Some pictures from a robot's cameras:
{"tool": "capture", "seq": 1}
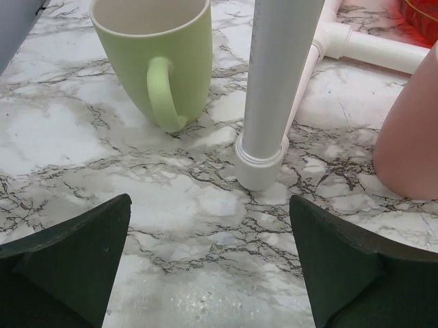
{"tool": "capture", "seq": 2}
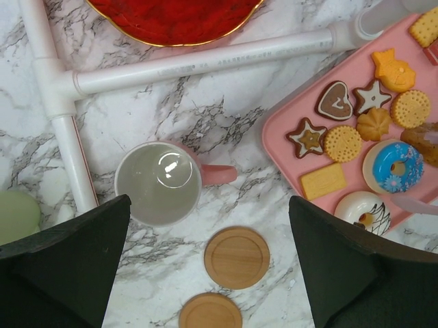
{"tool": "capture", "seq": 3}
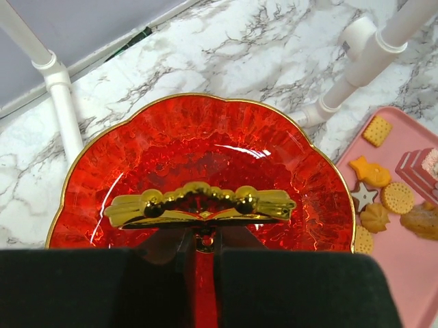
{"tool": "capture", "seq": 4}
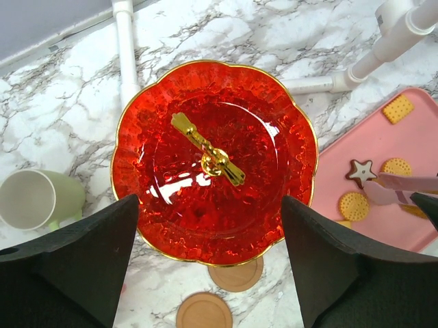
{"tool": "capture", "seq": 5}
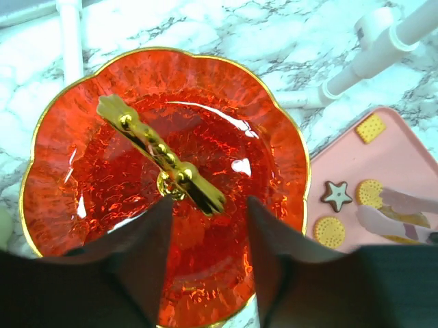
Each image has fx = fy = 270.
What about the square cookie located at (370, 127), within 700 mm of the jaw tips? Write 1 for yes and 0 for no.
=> 1
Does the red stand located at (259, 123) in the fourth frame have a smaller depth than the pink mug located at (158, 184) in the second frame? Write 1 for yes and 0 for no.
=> 1
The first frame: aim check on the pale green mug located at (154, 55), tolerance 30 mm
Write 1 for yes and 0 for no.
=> 0
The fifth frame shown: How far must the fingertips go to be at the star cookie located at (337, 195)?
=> 318 mm
